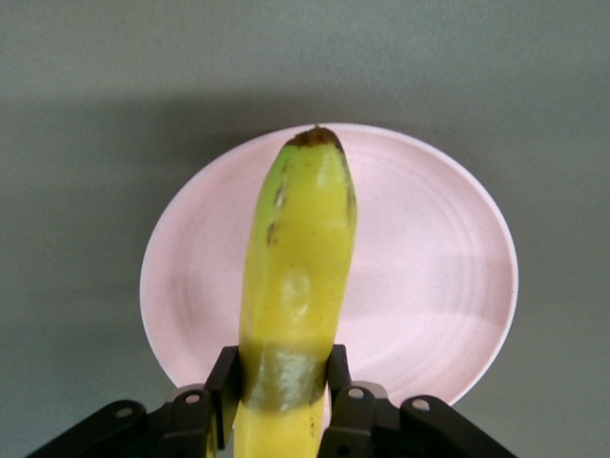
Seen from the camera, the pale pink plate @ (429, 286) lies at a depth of 8.2 inches.
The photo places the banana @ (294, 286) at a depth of 4.7 inches.
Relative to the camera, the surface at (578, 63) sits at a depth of 6.8 inches.
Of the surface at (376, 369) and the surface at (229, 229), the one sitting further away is the surface at (376, 369).
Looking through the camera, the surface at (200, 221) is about 7.4 inches away.
